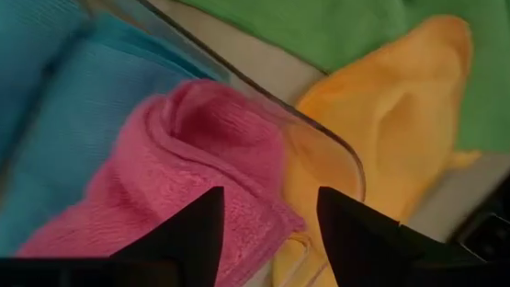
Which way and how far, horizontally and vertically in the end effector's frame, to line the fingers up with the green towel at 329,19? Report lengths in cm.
The gripper should go 4.1 cm right and 6.9 cm up.
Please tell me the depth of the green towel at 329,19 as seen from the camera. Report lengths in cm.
About 18.8 cm.
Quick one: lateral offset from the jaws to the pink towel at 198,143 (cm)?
3.5 cm left, approximately.
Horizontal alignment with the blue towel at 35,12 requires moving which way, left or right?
Left, I think.
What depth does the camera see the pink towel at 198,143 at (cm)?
About 14.7 cm.
